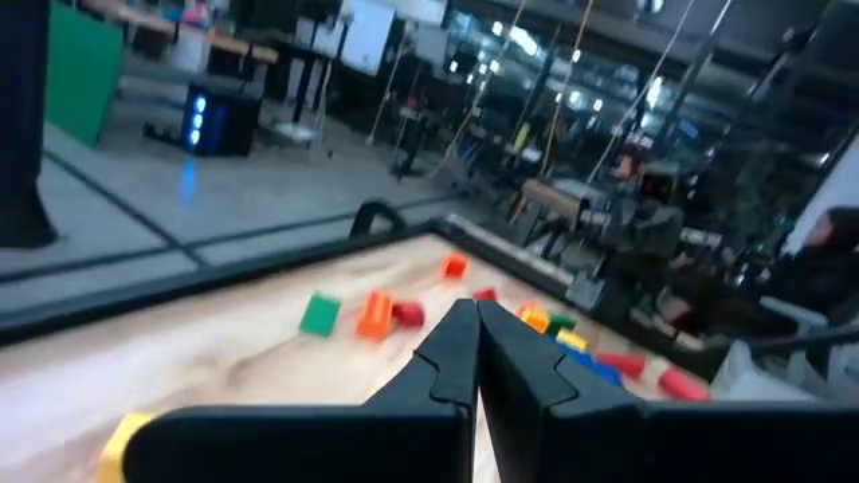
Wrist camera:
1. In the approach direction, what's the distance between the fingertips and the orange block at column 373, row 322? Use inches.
12.1 inches.
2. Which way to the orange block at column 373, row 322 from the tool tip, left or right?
Left.
